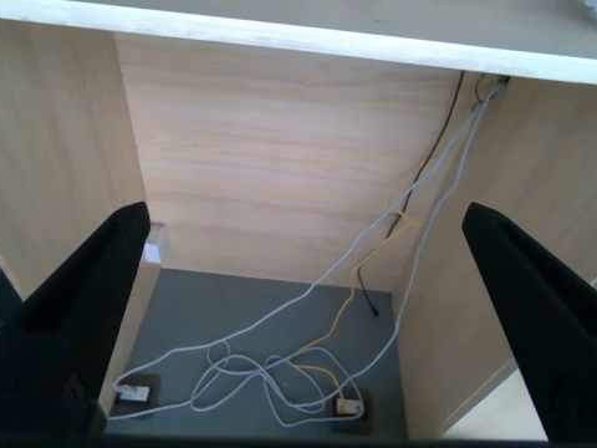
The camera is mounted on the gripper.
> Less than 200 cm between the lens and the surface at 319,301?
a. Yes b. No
a
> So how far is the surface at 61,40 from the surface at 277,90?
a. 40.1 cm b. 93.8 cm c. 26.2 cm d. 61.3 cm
a
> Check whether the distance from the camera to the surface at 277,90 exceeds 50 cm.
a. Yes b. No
a
